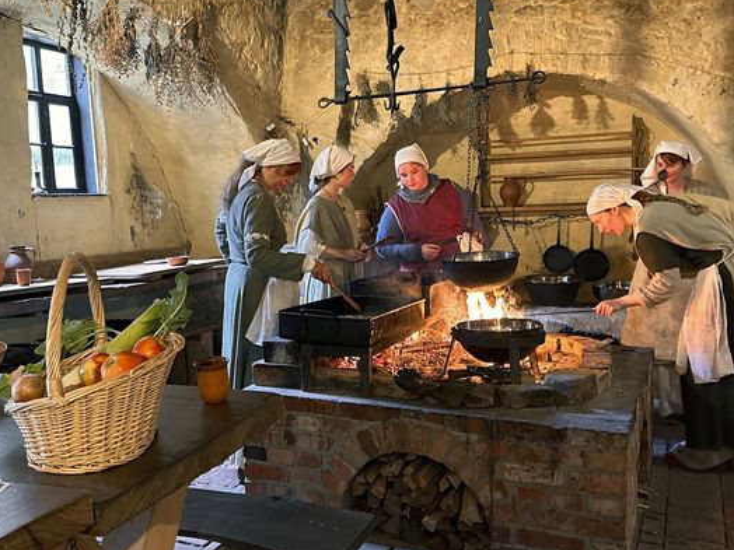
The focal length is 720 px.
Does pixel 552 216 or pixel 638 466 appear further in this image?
pixel 552 216

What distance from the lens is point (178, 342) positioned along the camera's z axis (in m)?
1.62

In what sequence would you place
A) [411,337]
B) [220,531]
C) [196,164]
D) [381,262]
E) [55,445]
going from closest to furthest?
[55,445], [220,531], [411,337], [381,262], [196,164]

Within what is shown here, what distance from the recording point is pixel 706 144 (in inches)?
223

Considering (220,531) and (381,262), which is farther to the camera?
(381,262)

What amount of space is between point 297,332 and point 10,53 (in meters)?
4.26

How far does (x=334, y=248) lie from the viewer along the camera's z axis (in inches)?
174

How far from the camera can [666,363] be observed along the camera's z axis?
4146 mm

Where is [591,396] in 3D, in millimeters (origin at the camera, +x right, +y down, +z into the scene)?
(934, 508, 3082)

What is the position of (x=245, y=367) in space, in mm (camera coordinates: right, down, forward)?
(-727, 553, 4267)

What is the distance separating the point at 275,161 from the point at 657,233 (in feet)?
6.66

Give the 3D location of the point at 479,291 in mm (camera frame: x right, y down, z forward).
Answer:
(603, 90, 3929)

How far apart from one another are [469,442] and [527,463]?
23 centimetres

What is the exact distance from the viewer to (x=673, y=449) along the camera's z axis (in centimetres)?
419

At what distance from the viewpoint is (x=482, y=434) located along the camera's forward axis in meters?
2.89

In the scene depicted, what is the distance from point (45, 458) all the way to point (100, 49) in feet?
16.3

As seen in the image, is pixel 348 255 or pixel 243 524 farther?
pixel 348 255

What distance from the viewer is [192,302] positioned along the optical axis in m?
6.47

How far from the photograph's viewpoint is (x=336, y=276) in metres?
4.82

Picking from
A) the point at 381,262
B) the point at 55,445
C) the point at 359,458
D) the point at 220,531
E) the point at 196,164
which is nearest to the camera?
the point at 55,445

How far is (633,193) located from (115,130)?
16.2 feet

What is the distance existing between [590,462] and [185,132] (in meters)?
5.14

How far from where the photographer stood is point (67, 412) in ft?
4.45
